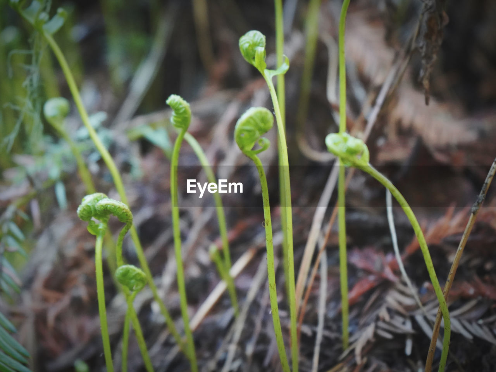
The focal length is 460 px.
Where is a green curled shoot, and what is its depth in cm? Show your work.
Location: (253, 130)
Endpoints: (244, 154), (262, 107)
Span in pixels = √((262 - 244)² + (154 - 107)²) = 50 px
Actual span ≈ 1.6 cm
Depth = focal length × actual span / span in pixels = 460 × 1.6 / 50 = 14.7 cm
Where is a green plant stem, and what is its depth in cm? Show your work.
Location: (117, 181)
Endpoints: (47, 35), (186, 352)
Span in pixels = √((186 - 47)² + (352 - 35)²) = 346 px
Actual span ≈ 14.8 cm
Depth = focal length × actual span / span in pixels = 460 × 14.8 / 346 = 19.7 cm
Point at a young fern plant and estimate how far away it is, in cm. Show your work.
Location: (219, 219)
Endpoints: (190, 133), (237, 315)
Span in pixels = √((237 - 190)² + (315 - 133)²) = 188 px
Actual span ≈ 8.9 cm
Depth = focal length × actual span / span in pixels = 460 × 8.9 / 188 = 21.8 cm
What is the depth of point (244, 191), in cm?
28.5
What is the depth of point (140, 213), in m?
0.289
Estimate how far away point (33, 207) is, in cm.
25.0
